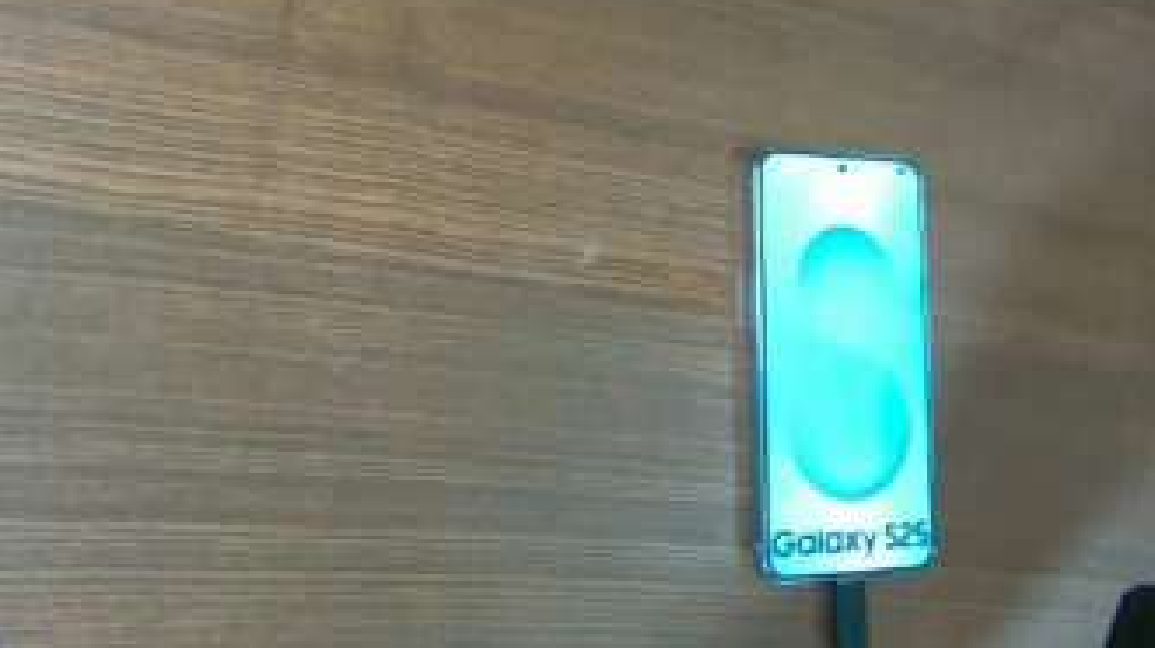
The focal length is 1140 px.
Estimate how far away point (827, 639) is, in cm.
38.6
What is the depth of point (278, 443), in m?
0.325
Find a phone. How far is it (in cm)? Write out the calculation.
Pixel: (841, 204)
Edge pixels: (838, 157), (849, 577)
Size in pixels = √((849 - 838)² + (577 - 157)²) = 420 px
Real size ≈ 14.4 cm
Distance from the camera = focal length · real size / size in pixels = 1140 · 14.4 / 420 = 39.1 cm
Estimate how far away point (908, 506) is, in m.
0.394
